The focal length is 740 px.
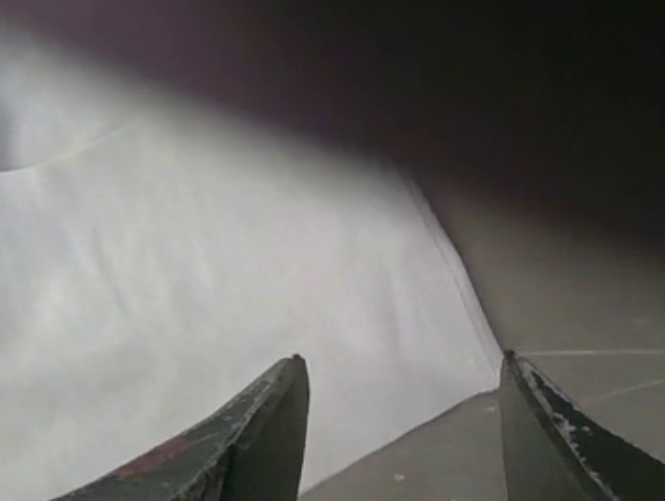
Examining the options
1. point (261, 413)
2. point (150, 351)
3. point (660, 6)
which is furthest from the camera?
point (150, 351)

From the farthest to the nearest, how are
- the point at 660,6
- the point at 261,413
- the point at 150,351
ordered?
the point at 150,351 → the point at 660,6 → the point at 261,413

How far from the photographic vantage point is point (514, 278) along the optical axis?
0.19 metres

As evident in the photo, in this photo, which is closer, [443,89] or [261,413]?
[261,413]

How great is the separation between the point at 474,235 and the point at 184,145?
8.2 centimetres

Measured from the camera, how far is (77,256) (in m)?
0.21

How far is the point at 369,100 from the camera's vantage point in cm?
19.7

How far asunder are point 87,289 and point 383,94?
0.10 metres

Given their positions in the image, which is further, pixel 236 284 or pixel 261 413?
pixel 236 284

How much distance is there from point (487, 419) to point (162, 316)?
0.09 meters

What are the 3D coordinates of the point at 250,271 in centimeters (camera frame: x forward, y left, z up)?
(20.4, 2.2, -0.6)

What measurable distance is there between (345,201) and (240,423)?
0.10 meters

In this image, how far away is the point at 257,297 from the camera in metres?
0.20

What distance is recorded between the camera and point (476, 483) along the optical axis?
7.74 inches

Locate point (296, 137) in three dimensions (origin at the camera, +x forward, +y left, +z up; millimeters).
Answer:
(201, 9, 30)

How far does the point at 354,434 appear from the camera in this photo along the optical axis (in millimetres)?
201

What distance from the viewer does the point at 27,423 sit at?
0.21m

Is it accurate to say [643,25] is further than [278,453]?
Yes

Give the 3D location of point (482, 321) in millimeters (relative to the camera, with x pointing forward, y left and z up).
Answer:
(195, -41, -19)

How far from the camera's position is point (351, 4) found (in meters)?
0.20

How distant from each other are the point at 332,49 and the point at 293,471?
0.12m

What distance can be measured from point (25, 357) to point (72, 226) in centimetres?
3.9

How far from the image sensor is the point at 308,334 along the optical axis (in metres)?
0.20
